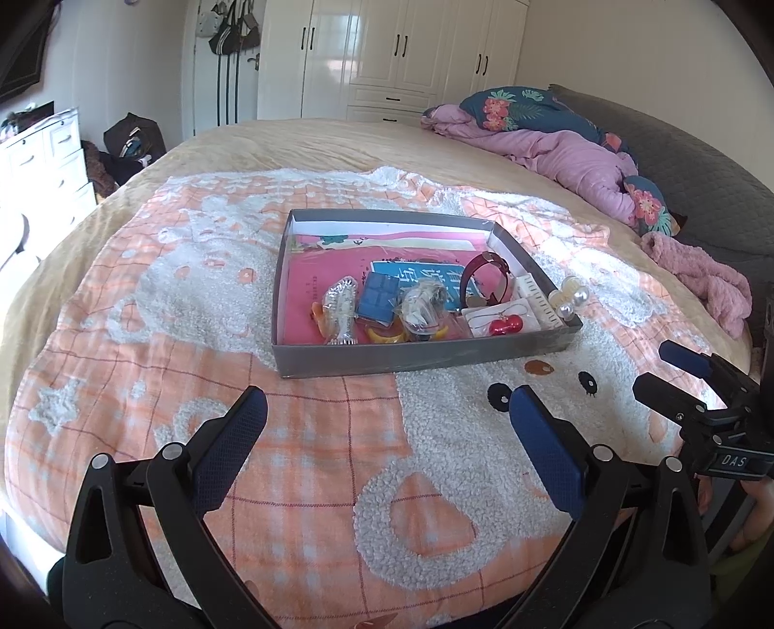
Assuming the lens faces north, is the blue card at column 379, row 303 east or west of the pearl hair clip at column 573, row 295?
A) west B) east
A
Which side of the blue card at column 379, row 303 needs a block so the pearl hair clip at column 573, row 295 can't slide sideways into it, left or right, from the camera's view?
A) left B) right
B
